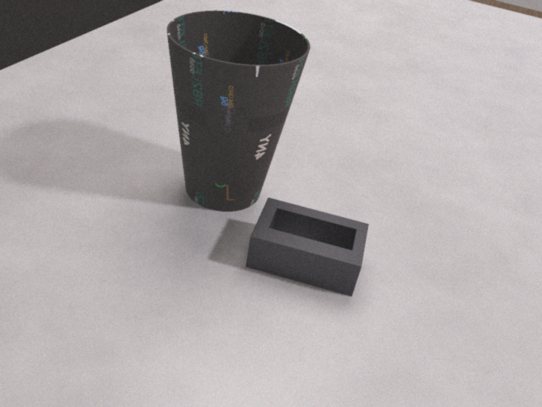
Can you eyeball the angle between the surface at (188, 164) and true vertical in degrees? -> about 9°
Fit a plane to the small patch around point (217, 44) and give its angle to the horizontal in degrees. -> about 82°
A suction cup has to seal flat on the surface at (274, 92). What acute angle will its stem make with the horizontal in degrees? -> about 8°
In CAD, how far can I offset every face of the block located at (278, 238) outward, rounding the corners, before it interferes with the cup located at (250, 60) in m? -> about 0.017 m
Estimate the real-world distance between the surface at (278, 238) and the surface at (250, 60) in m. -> about 0.132 m
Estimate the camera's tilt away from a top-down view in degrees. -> about 53°
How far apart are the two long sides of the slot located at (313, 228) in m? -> about 0.022 m
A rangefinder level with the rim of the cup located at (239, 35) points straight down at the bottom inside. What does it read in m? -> about 0.112 m
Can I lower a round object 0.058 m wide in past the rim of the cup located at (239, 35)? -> yep
